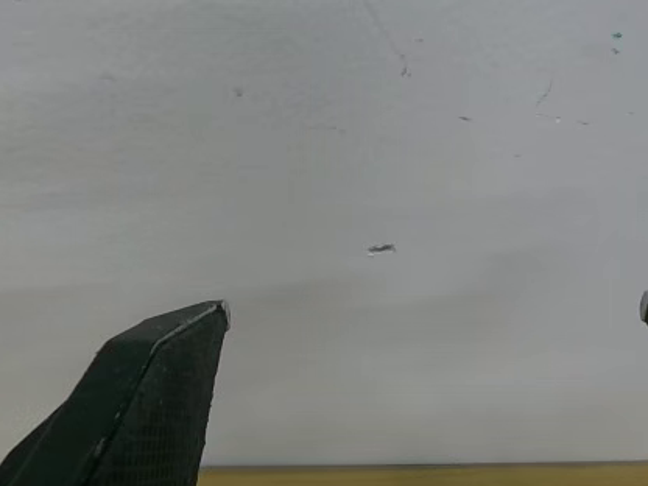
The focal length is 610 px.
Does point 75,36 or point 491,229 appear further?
point 491,229

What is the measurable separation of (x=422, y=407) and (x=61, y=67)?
13.4cm

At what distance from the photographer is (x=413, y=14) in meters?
0.13

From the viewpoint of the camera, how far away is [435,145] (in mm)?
144

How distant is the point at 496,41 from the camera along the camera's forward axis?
130 millimetres

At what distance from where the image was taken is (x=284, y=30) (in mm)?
125

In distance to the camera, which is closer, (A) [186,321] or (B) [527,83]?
(A) [186,321]

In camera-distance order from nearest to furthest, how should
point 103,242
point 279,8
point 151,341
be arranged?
point 151,341
point 279,8
point 103,242

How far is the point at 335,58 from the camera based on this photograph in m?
0.13

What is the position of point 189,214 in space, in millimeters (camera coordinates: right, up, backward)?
(-32, 7, -148)

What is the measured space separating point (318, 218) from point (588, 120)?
2.78 inches

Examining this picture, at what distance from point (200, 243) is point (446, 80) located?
2.80 inches

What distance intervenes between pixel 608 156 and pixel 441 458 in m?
0.12

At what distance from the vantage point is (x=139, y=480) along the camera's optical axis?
0.07m

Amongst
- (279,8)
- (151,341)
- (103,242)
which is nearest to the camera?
(151,341)

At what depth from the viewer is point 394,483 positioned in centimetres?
20.2

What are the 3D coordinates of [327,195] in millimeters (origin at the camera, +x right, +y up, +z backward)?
(1, 11, -149)

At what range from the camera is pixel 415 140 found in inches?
5.64

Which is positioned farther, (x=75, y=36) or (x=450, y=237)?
(x=450, y=237)

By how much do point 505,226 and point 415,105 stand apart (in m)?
0.04

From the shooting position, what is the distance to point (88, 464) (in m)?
0.06

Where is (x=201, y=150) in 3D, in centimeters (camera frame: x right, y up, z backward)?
(-2.7, 2.1, -14.0)
